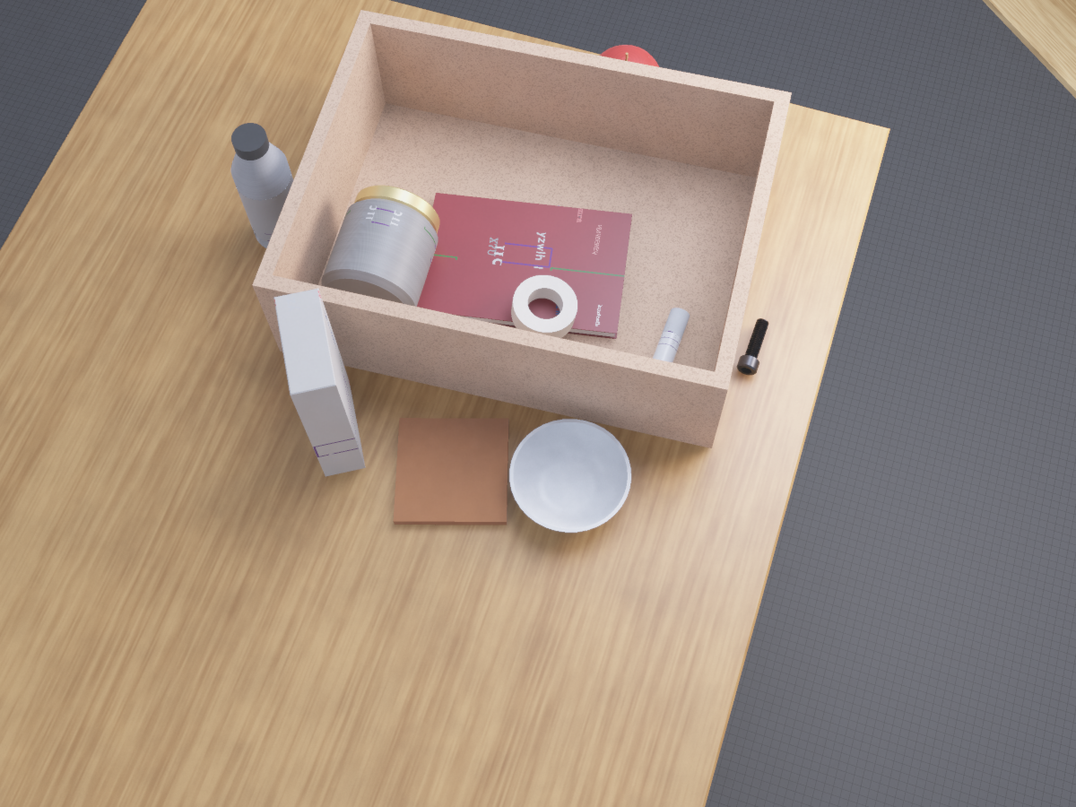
[request] How far is the battery located at x=672, y=334 away from the bottle located at x=260, y=178? Report lengths in millimetres. Tell me briefly.
[reply] approx 387 mm
[request] Distance of the bottle located at x=260, y=178 from the lens? Report lengths in millimetres. Tell me briefly.
[reply] Approximately 1145 mm.
[request] What's the camera depth reading for the jar located at x=384, y=246? Report lengths in millimetres. Tell me briefly.
[reply] Roughly 1141 mm from the viewpoint.
[request] how much deeper in the frame is the battery located at x=672, y=334 than the box located at x=318, y=381
Report lengths in millimetres. Answer in a sentence.
[reply] I'd say 179 mm.
[request] What's the depth of pixel x=729, y=205 in this frame? Report lengths in millimetres. Answer in a sentence.
[reply] The depth is 1255 mm.
[request] So how far away from us is pixel x=763, y=82 in this picture? Report lengths in millimetres. Tell me briefly.
[reply] Estimated at 2166 mm.
